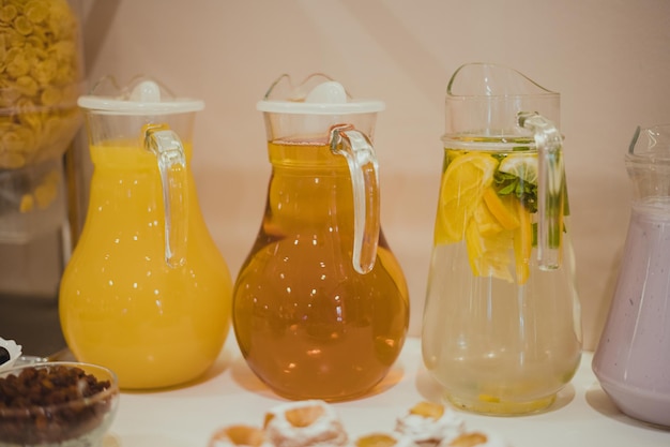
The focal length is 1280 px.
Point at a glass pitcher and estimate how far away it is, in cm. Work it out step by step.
Position in the image: (502, 250)
Edges: (499, 66), (502, 414)
Apparent span = √((502 − 499)² + (414 − 66)²) = 348 px
Real span ≈ 26.5 cm
Distance = focal length × real span ÷ apparent span = 1280 × 26.5 ÷ 348 = 97.5 cm
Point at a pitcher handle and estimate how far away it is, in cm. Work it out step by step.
Position in the image: (547, 188)
Edges: (541, 115), (552, 269)
Apparent span = √((552 − 541)² + (269 − 115)²) = 154 px
Real span ≈ 11.1 cm
Distance = focal length × real span ÷ apparent span = 1280 × 11.1 ÷ 154 = 92.3 cm
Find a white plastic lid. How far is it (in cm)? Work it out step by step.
Position in the image: (322, 102)
Edges: (256, 105), (382, 102)
Apparent span = √((382 − 256)² + (105 − 102)²) = 126 px
Real span ≈ 9.9 cm
Distance = focal length × real span ÷ apparent span = 1280 × 9.9 ÷ 126 = 100.6 cm
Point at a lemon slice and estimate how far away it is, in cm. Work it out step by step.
Position in the image: (461, 193)
Edges: (439, 243), (480, 153)
Apparent span = √((480 − 439)² + (243 − 153)²) = 99 px
Real span ≈ 7.5 cm
Distance = focal length × real span ÷ apparent span = 1280 × 7.5 ÷ 99 = 97.0 cm
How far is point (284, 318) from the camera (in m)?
0.993
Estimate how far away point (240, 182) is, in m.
1.197
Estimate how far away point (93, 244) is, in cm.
104.0
